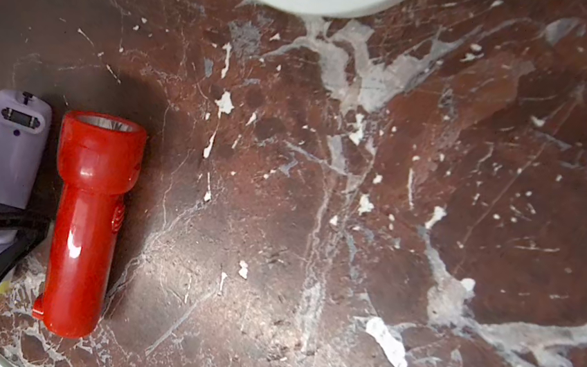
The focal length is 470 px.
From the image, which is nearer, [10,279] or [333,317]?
[333,317]

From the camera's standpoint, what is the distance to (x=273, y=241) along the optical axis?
0.244 meters

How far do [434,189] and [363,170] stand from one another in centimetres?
3.0

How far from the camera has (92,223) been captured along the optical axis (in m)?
0.233

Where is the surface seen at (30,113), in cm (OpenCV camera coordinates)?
(-14.8, -3.8, 23.9)

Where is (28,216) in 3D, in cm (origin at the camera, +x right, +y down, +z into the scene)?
(-15.0, 1.7, 23.8)

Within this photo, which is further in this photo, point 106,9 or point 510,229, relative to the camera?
point 106,9

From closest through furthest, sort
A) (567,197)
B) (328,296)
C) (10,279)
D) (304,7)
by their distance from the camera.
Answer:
(304,7)
(567,197)
(328,296)
(10,279)

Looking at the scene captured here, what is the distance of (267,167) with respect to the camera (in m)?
0.243

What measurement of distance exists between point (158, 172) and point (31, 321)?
0.472 ft

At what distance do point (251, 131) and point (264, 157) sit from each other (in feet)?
0.046

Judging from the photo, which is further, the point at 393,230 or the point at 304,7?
the point at 393,230

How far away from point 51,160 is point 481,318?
0.243 metres

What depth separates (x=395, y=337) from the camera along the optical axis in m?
0.235

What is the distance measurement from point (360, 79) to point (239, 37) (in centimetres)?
6.2

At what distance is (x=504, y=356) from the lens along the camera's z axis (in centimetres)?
22.7

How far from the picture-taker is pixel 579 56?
213mm

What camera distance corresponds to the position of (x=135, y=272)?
0.870 feet

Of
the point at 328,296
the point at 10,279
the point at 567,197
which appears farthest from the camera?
the point at 10,279

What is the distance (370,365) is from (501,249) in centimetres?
7.4

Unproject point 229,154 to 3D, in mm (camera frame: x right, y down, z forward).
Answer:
(-35, -14, 247)

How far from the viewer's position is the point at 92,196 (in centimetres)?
22.9

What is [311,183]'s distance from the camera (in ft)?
0.783
